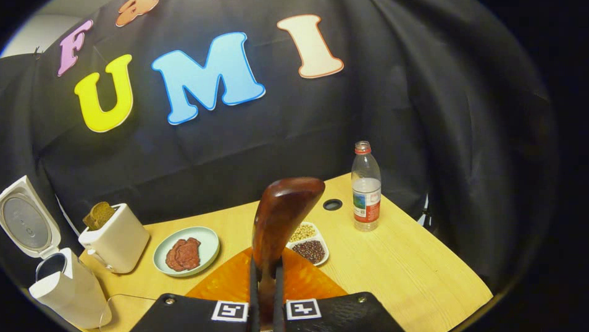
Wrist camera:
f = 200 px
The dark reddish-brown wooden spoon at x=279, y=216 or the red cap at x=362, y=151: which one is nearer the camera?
The dark reddish-brown wooden spoon
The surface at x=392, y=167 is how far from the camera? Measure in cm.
70 centimeters
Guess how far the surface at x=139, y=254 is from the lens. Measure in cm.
40 centimeters
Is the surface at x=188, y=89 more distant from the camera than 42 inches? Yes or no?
No
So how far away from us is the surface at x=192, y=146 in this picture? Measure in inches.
24 inches
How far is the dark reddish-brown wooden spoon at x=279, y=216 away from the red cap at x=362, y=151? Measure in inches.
12 inches
